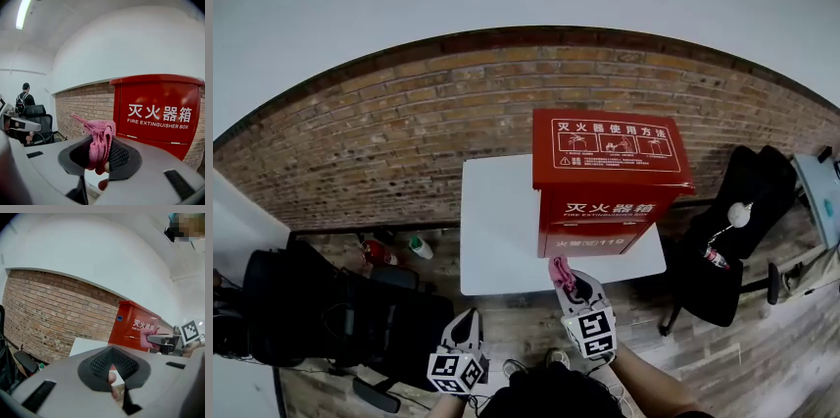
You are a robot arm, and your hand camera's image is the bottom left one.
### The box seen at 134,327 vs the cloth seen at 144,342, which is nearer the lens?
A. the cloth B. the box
A

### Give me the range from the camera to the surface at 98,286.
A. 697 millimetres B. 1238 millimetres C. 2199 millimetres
A

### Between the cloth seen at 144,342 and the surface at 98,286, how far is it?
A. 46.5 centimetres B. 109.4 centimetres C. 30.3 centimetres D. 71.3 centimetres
D

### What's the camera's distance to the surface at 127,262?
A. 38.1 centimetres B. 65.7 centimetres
B

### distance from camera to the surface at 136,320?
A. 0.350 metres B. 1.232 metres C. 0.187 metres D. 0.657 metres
A

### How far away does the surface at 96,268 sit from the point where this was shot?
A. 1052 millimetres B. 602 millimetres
B

